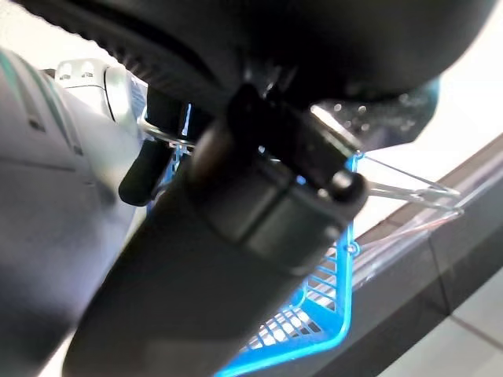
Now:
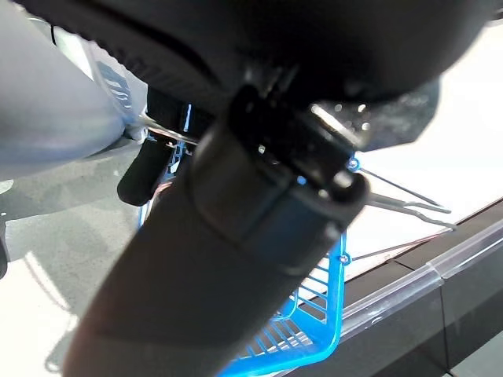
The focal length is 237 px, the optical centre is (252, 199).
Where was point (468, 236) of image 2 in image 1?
[455, 186]
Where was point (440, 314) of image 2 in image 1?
[433, 263]
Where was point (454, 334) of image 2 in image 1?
[450, 279]
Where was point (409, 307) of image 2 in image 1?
[401, 261]
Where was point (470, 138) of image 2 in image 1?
[446, 90]
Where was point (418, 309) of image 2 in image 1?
[410, 261]
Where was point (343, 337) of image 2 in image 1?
hidden
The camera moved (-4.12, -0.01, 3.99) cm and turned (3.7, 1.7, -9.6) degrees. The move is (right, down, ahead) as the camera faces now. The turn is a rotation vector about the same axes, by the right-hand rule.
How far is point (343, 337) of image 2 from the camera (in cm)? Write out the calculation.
Match in image 1: hidden, so can't triangulate
Depth ≈ 47.8 cm
